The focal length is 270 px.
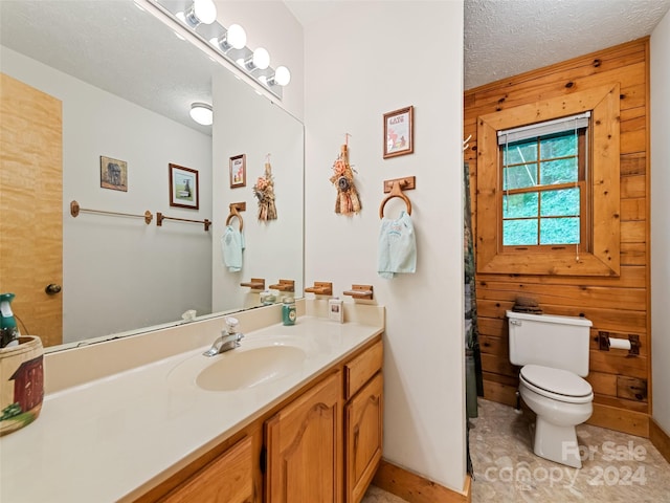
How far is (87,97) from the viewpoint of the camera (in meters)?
0.83

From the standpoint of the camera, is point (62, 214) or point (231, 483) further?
point (62, 214)

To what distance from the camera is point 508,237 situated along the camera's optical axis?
2133 millimetres

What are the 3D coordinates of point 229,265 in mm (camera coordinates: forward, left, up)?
(1276, 493, -66)

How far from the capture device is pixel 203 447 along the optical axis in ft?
1.71

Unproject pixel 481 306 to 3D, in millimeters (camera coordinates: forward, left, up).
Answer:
(2229, -1195, -450)

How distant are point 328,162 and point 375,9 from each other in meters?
0.81

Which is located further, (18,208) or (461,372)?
(461,372)

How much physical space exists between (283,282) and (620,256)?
7.13 feet

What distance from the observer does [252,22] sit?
53.4 inches

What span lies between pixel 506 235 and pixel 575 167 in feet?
2.09

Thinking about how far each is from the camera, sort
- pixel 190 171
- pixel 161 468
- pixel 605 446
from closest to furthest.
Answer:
pixel 161 468
pixel 190 171
pixel 605 446

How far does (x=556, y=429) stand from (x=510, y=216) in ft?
4.64

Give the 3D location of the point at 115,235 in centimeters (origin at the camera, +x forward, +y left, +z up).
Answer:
(90, 73, 5)

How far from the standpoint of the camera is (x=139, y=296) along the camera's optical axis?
3.13 ft

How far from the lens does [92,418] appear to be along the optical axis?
615 millimetres

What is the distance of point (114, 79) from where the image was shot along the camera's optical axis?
0.89 meters

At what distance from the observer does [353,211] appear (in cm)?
147

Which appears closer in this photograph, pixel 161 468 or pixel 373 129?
pixel 161 468

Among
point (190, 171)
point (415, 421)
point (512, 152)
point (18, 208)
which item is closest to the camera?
point (18, 208)

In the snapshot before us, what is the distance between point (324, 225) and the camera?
158 cm

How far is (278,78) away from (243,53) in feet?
0.68

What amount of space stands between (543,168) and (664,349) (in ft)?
4.37
